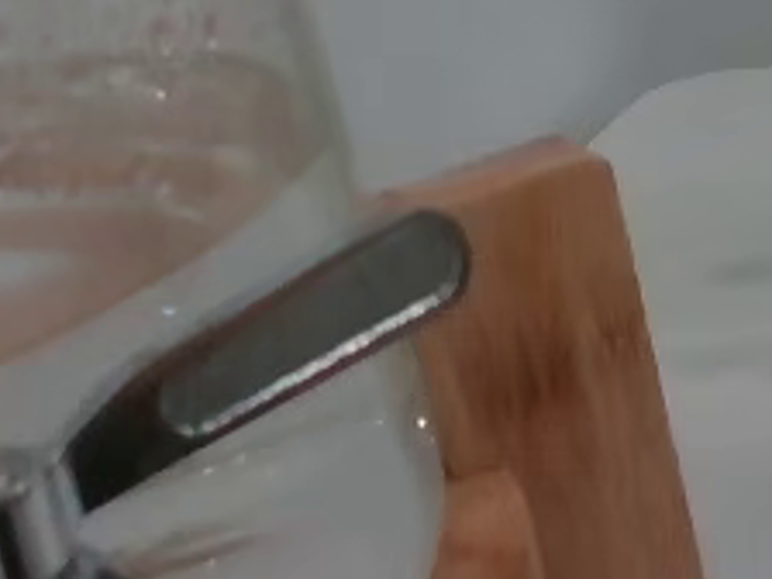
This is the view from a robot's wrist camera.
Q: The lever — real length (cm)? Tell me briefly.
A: About 4.0 cm, I think.
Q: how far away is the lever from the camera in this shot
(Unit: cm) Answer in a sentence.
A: That's 18.4 cm.
